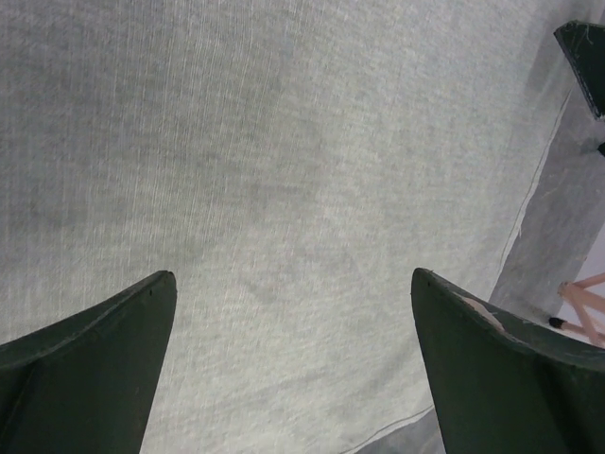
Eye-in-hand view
the spot at pixel (220, 73) z distance from camera: 16.8 cm
deeper of the spot at pixel (279, 198) and the spot at pixel (32, 54): the spot at pixel (279, 198)
the spot at pixel (117, 42) depth: 14.0 cm
the spot at pixel (596, 192) to the spot at pixel (220, 73) straight line: 63.2 cm
the spot at pixel (596, 192) farther than the spot at pixel (71, 341) by: 51.6 cm
